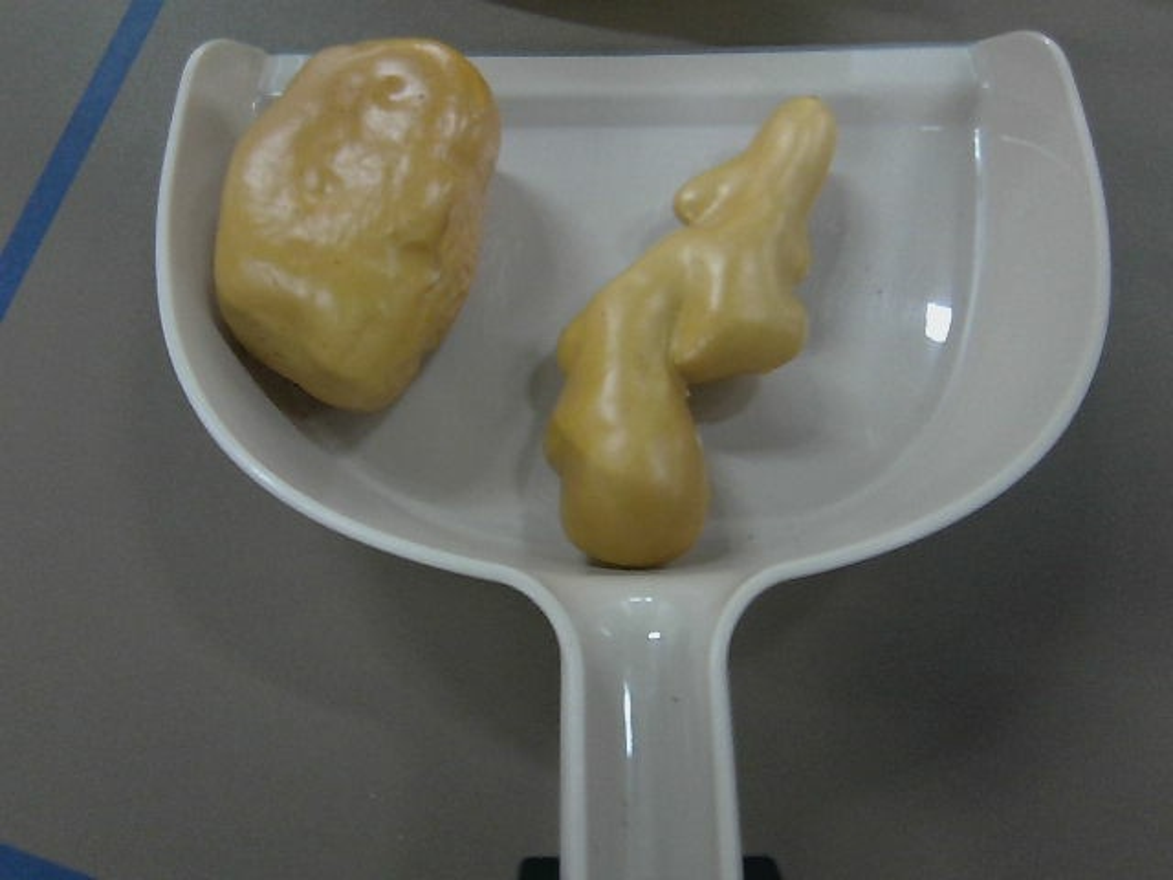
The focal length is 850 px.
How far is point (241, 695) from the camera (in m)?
0.220
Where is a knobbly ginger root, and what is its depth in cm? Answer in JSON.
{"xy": [702, 310], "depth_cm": 19.9}
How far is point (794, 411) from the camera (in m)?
0.225
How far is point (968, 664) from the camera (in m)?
0.220
